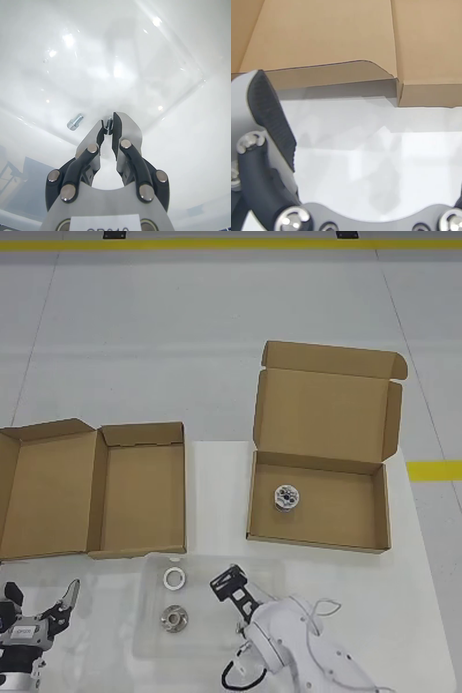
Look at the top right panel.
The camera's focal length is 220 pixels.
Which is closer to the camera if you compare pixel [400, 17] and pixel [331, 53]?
pixel [331, 53]

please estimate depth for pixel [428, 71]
0.319 m

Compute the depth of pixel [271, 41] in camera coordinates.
0.314 m

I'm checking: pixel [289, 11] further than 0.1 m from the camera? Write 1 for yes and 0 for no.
1

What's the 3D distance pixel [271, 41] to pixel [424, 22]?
0.248 m

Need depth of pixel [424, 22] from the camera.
0.352 m

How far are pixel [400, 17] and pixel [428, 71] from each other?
0.115 m

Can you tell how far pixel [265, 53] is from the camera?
0.308 m

